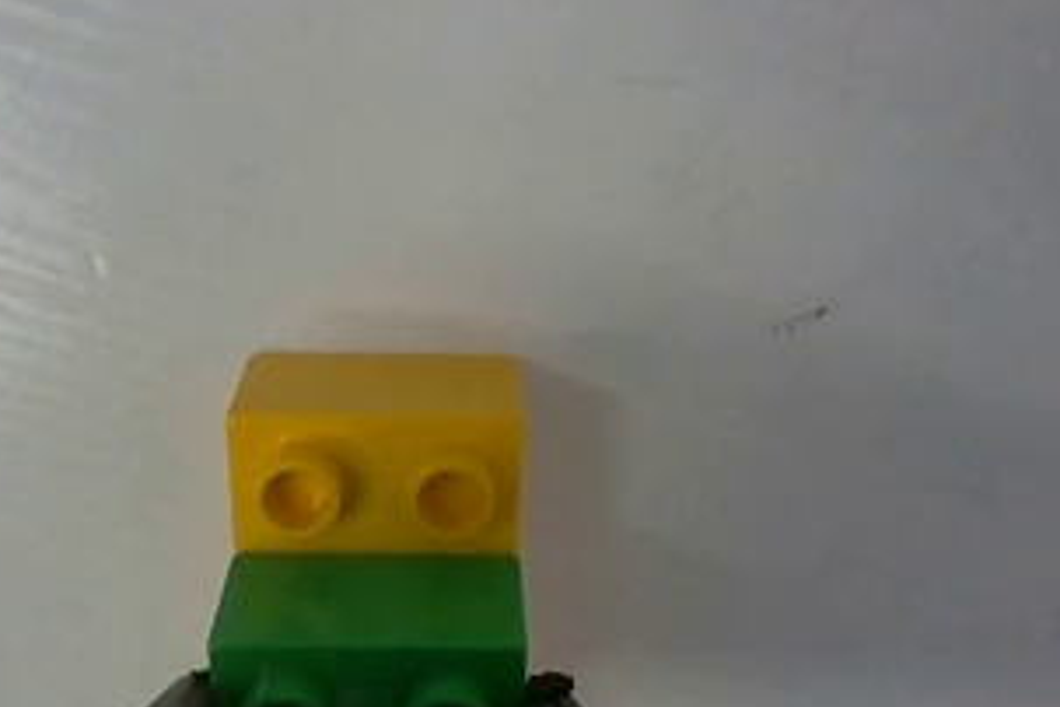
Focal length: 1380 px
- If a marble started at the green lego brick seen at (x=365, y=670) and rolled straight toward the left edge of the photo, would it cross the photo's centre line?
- No
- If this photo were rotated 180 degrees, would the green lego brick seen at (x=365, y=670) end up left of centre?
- No
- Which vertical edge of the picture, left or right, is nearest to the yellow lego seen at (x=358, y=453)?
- Left
